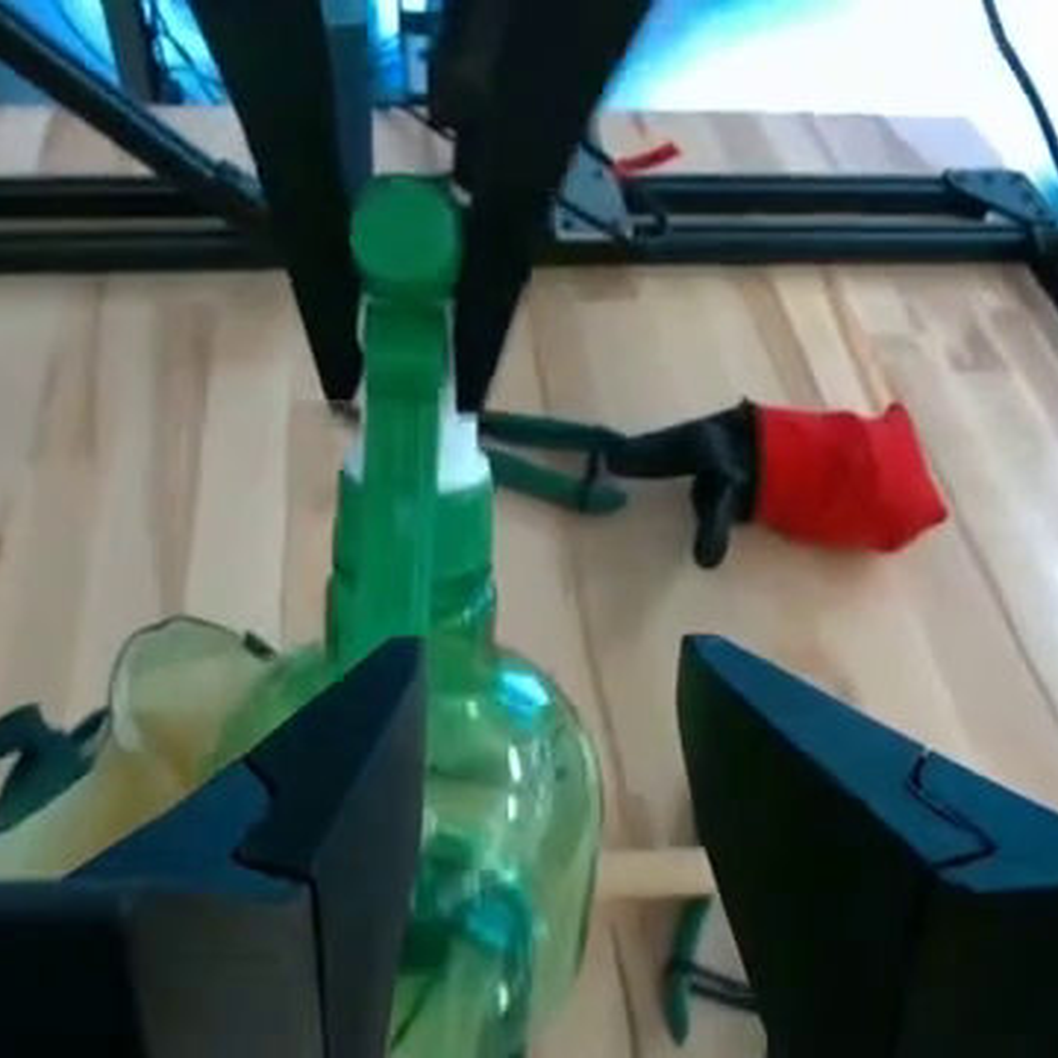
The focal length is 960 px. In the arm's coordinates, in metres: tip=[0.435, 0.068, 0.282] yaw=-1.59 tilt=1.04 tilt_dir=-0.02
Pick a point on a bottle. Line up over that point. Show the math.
Bottle: pixel (515, 783)
Going straight down, the gripper lands at: (542, 877)
Offset right in the image: about -0.004 m
Offset up in the image: about 0.012 m
Image right, in the arm's axes = (cos(yaw), sin(yaw)) = (cos(-1.59), sin(-1.59)) = (-0.019, -1.000)
Image up, in the arm's axes = (-sin(yaw), cos(yaw)) = (1.000, -0.019)
Move = offset right * image right + offset up * image up = -0.004 * (-0.019, -1.000) + 0.012 * (1.000, -0.019) = (0.012, 0.004) m
New position = tip + move = (0.435, 0.068) + (0.012, 0.004) = (0.447, 0.072) m
Length of the move = sqrt(0.012^2 + 0.004^2) = 0.013 m
Lined up before the move (within 0.02 m)? 0.013 < 0.02, so yes
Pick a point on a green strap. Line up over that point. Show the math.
Green strap: pixel (45, 750)
Going straight down, the gripper lands at: (542, 877)
Offset right in the image: about -0.132 m
Offset up in the image: about 0.062 m
Image right, in the arm's axes = (cos(yaw), sin(yaw)) = (cos(-1.59), sin(-1.59)) = (-0.019, -1.000)
Image up, in the arm's axes = (-sin(yaw), cos(yaw)) = (1.000, -0.019)
Move = offset right * image right + offset up * image up = -0.132 * (-0.019, -1.000) + 0.062 * (1.000, -0.019) = (0.065, 0.131) m
New position = tip + move = (0.435, 0.068) + (0.065, 0.131) = (0.500, 0.199) m
Length of the move = sqrt(0.065^2 + 0.131^2) = 0.146 m
Lined up before the move (within 0.02 m)? 0.146 >= 0.02, so no
